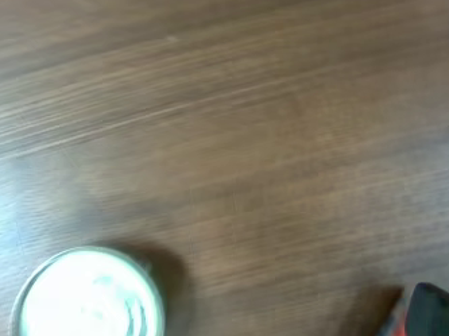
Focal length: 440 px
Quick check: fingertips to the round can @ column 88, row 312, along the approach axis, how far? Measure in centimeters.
9.1

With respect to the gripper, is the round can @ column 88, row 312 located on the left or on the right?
left

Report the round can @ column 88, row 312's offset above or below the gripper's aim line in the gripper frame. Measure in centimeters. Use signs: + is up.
-9.6

